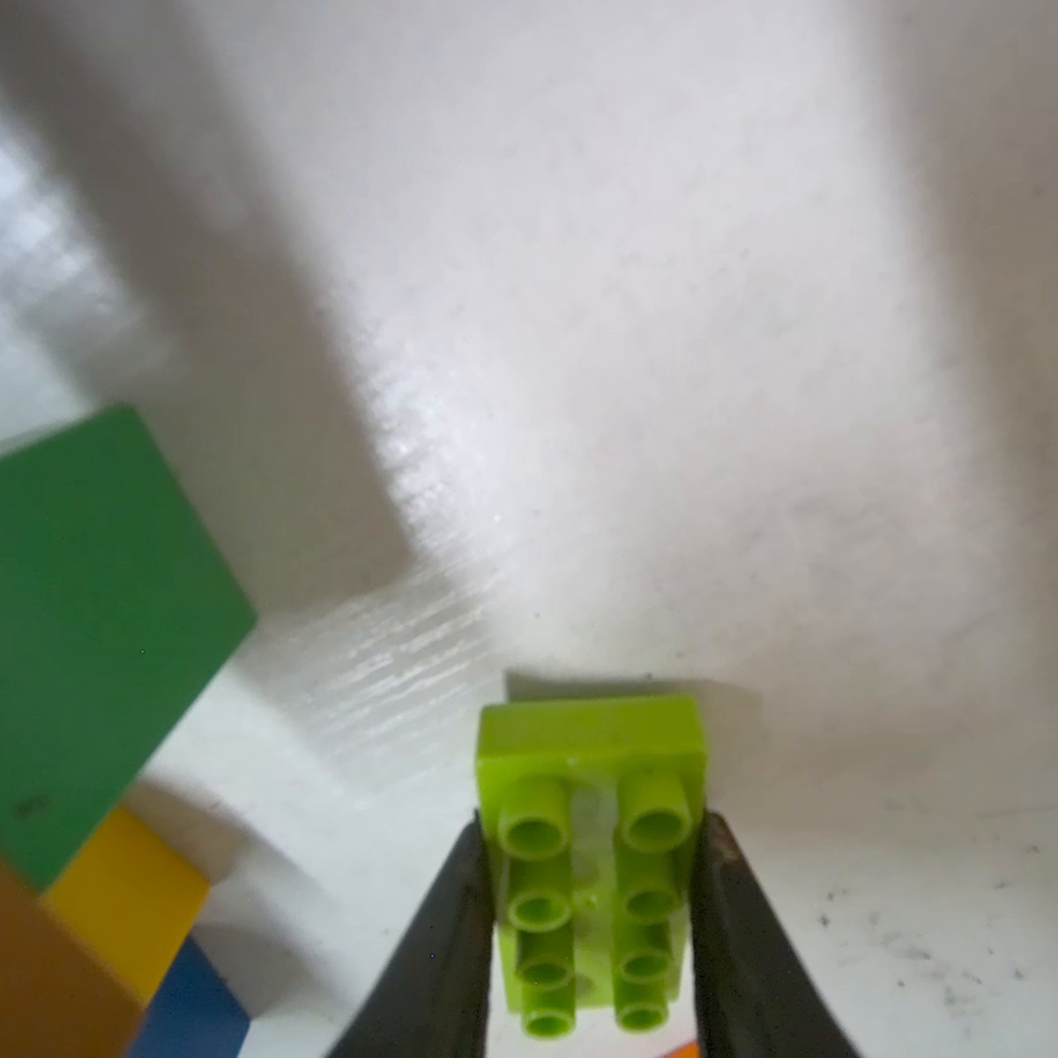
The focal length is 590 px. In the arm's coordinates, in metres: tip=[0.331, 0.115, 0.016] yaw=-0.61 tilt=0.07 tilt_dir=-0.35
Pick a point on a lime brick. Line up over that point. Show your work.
Lime brick: at (592, 742)
Spot straight below the gripper: (581, 859)
Gap right in the picture ≈ 0.002 m
Gap up in the picture ≈ 0.023 m
Picture right, in the arm's axes = (cos(yaw), sin(yaw)) = (cos(-0.61), sin(-0.61)) = (0.820, -0.573)
Picture up, in the arm's axes = (-sin(yaw), cos(yaw)) = (0.573, 0.820)
Move = gap right · picture right + gap up · picture up = 0.002 · (0.820, -0.573) + 0.023 · (0.573, 0.820) = (0.015, 0.018) m
New position = tip + move = (0.331, 0.115) + (0.015, 0.018) = (0.346, 0.133) m
Length of the move = √(0.015² + 0.018²) = 0.023 m
Already lined up (within 0.02 m)? 0.023 ≥ 0.02, so no
